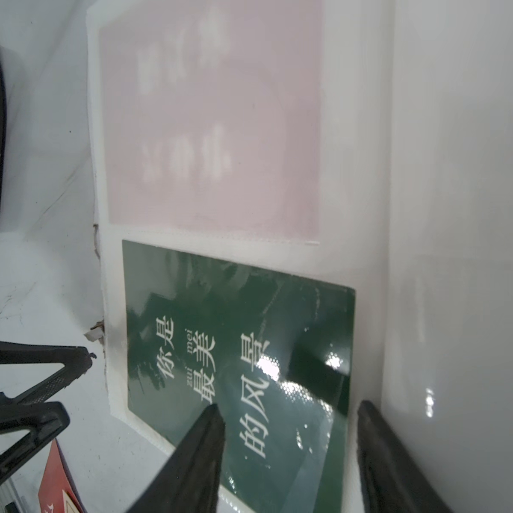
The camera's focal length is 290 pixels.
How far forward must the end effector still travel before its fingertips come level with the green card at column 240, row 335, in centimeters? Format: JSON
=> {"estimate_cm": 3}
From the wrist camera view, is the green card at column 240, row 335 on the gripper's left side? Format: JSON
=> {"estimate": true}
